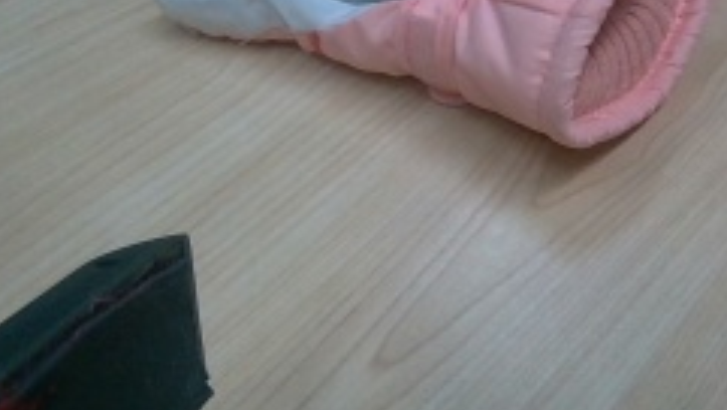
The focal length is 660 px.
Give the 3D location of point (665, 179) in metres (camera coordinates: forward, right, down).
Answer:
(0.168, 0.081, -0.007)

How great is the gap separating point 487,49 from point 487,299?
0.217 feet

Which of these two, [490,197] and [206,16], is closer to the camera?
[490,197]

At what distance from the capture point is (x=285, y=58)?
9.57 inches

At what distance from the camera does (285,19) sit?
0.755ft

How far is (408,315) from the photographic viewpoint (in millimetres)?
158

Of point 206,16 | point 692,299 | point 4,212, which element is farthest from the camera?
point 206,16

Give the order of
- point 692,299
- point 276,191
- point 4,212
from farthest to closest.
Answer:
point 4,212
point 276,191
point 692,299

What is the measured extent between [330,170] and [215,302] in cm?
5.1

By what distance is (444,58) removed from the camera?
18.7 centimetres

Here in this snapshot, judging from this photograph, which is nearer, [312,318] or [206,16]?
[312,318]

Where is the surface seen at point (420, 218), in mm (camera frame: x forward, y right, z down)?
(178, 16, 4)

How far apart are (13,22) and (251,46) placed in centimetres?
11.9

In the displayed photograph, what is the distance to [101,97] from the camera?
0.25 m

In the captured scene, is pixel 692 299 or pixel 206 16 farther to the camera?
pixel 206 16

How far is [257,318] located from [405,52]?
0.293 ft

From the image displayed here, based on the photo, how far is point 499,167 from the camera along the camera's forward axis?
18.4 centimetres

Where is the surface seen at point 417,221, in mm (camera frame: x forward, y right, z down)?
(177, 15, 5)

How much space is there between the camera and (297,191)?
0.643 feet

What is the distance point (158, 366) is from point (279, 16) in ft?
0.56

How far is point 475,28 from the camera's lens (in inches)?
6.91

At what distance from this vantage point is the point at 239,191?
20.1 centimetres

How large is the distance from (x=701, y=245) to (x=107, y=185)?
0.17 m
